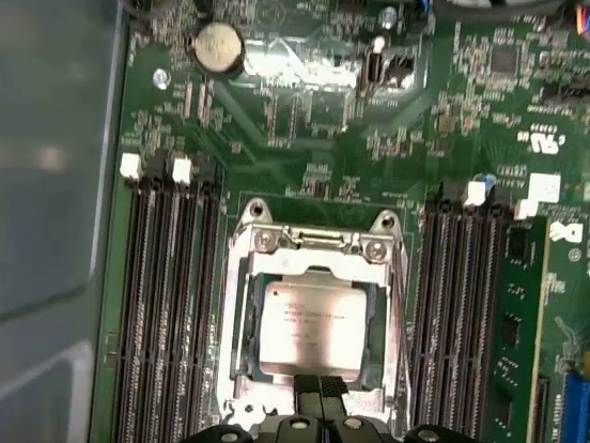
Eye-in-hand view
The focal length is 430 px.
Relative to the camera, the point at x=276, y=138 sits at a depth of 18.1 cm.
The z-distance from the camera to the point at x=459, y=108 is 18.1 cm.
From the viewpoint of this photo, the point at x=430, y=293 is 18.0 cm away.
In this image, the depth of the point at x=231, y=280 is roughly 17.9 cm.
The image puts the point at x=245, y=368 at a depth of 17.9 cm.
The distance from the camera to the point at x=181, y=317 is 17.8 cm.
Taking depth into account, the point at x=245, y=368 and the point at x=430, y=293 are 8.4 cm apart.
